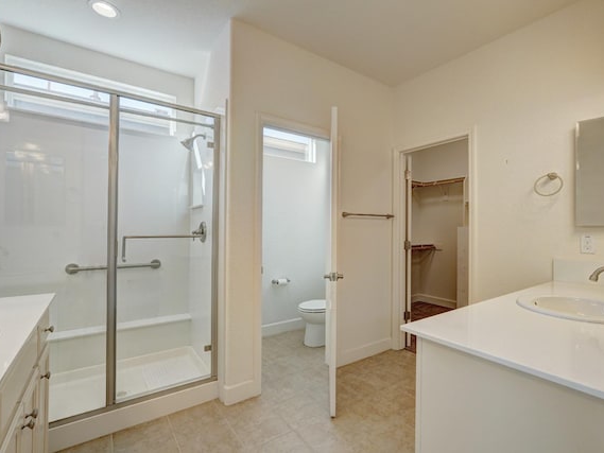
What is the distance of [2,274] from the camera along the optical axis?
7.02ft

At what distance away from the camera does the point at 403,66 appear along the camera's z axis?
8.86 ft

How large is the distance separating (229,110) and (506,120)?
2056 millimetres

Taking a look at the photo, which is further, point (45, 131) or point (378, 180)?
point (378, 180)

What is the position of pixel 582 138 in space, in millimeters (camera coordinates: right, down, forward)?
(1777, -558, 1852)

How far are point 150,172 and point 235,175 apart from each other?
1.03 meters

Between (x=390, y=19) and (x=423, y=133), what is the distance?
41.6 inches

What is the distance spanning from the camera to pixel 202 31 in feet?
7.49

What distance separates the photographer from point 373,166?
291cm

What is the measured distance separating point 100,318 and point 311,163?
8.57ft

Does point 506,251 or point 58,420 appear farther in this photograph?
point 506,251

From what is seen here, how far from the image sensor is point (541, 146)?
80.4 inches

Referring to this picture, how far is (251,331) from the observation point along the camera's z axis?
220 centimetres

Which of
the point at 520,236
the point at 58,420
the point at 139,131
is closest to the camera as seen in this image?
the point at 58,420

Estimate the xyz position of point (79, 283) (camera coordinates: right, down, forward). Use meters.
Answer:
(-1.75, 0.45, 2.44)

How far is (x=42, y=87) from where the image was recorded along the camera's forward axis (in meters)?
2.08

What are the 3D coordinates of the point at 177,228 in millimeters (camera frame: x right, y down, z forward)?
(-1131, 20, 2799)

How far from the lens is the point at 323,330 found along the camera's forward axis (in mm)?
3100

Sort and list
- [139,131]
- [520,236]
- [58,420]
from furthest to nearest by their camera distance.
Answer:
[139,131] → [520,236] → [58,420]

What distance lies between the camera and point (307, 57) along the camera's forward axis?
2.50m

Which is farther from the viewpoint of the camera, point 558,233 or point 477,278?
point 477,278

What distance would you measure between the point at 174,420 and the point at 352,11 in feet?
9.63

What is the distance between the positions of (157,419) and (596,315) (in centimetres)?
258
